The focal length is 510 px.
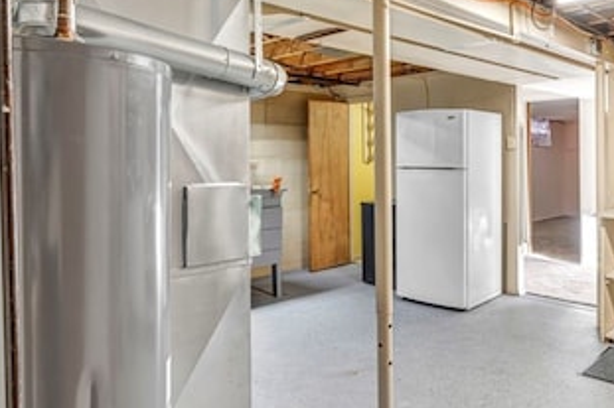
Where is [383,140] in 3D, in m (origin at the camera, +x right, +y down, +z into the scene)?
(0.35, -0.28, 2.17)

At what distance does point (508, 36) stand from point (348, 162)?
3.93 meters

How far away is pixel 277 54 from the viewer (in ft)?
14.8

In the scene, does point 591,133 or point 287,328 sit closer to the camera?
point 287,328

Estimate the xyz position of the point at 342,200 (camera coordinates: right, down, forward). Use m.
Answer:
(0.52, -0.07, 6.62)

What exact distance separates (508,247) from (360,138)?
2.55 m

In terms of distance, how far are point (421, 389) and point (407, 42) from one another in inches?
89.4

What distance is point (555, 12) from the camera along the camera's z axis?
2.96m

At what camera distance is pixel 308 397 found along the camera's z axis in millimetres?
3179

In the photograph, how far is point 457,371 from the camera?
11.0 ft

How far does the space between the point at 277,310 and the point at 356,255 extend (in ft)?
6.96

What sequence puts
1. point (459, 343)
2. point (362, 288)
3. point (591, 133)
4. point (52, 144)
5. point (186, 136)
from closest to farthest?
point (52, 144)
point (186, 136)
point (459, 343)
point (362, 288)
point (591, 133)

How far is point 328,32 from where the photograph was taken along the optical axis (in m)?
3.41

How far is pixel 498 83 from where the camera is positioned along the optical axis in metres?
4.90

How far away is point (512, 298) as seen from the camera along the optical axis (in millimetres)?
4855

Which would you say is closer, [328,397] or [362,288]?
[328,397]

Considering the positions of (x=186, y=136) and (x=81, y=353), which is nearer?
(x=81, y=353)

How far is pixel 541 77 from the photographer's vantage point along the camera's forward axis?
176 inches

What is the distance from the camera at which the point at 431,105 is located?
18.4 feet

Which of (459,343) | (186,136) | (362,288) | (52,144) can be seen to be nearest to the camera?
(52,144)

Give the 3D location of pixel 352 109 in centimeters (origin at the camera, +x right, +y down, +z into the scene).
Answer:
(65, -127, 663)

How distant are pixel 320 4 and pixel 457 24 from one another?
2.48ft

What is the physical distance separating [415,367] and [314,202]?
318 cm
